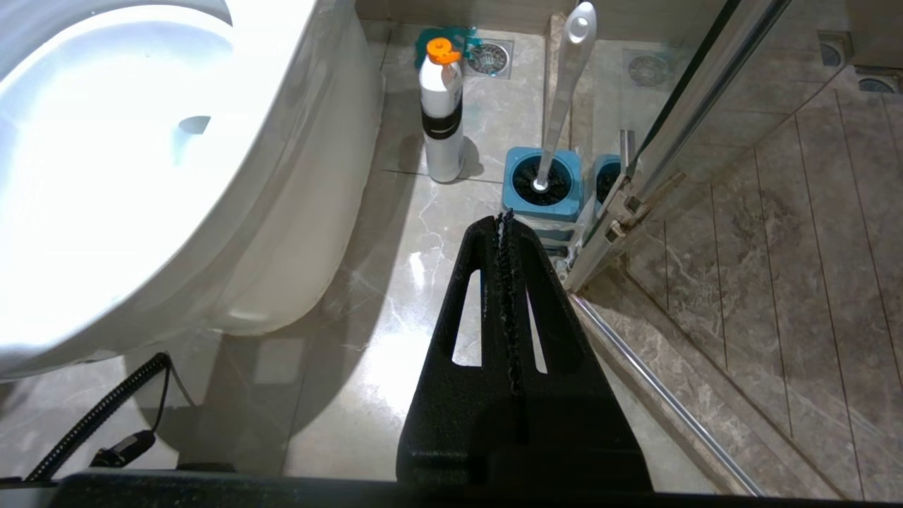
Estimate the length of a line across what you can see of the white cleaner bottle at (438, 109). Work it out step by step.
Actual span: about 5.8 cm
Endpoints: (422, 111), (461, 108)
Apparent span = sqrt((461 - 422)^2 + (111 - 108)^2) = 39 px
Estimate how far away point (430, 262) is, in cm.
74.3
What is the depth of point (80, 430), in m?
0.634
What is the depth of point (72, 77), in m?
0.505
